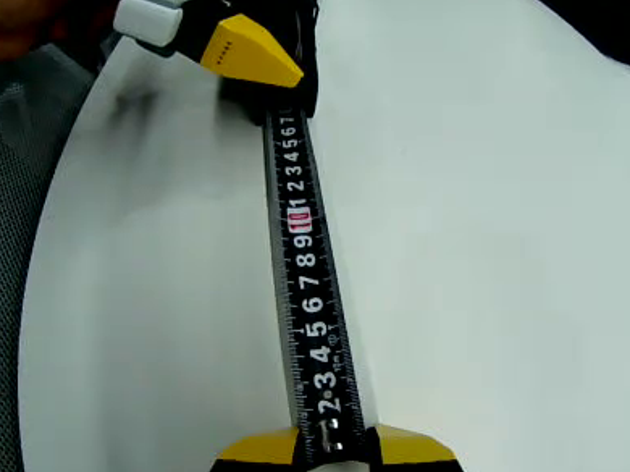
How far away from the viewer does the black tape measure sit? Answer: approx. 4.9 inches
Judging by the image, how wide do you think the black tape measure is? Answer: approx. 0.9 inches
